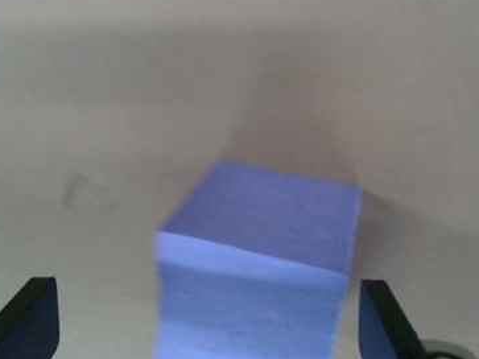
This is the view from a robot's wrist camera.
In the photo, the purple cube @ column 256, row 300 is found to the right of the gripper.
In the eye-in-hand camera, the up/down gap between the gripper's aim and the purple cube @ column 256, row 300 is 0.4 in up.
The estimated depth of the purple cube @ column 256, row 300 from the camera is 5.9 in.
